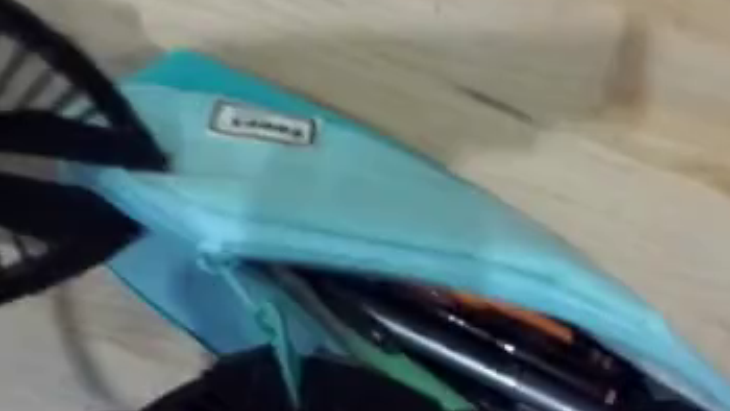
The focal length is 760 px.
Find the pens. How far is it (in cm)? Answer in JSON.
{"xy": [509, 370], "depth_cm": 24.9}
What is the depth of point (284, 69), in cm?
27.0
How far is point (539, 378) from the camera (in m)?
0.252
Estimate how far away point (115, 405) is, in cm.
29.6
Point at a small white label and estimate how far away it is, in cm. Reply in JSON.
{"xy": [253, 128], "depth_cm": 22.7}
